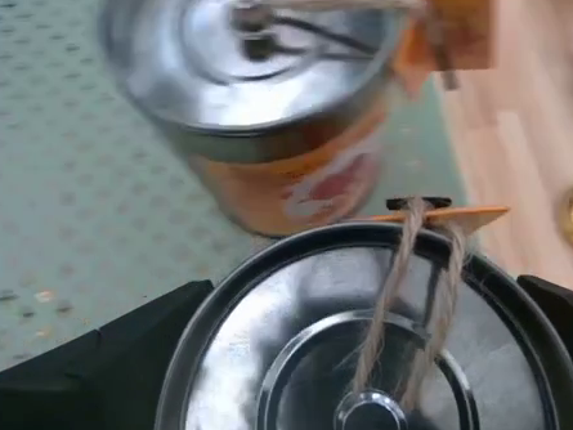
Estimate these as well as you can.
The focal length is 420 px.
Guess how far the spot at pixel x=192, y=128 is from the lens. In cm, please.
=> 9.7 cm
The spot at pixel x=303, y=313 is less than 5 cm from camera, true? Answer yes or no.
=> No
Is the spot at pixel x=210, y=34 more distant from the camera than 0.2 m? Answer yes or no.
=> No
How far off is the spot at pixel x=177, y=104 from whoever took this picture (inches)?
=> 3.9 in
